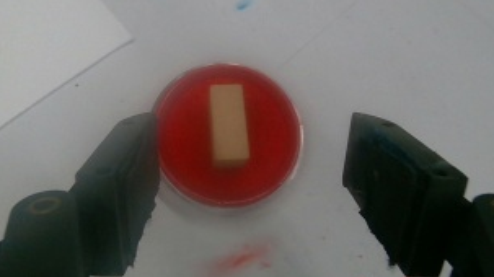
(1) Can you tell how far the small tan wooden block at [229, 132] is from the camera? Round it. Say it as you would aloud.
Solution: Sixteen centimetres
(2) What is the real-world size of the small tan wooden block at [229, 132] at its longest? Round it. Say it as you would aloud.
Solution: Four centimetres
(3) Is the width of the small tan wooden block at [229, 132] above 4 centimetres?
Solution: No
